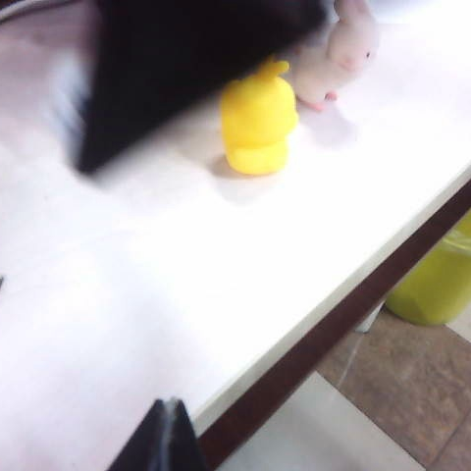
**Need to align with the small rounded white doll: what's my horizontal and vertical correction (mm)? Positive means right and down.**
76, -40

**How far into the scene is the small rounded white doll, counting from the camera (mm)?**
266

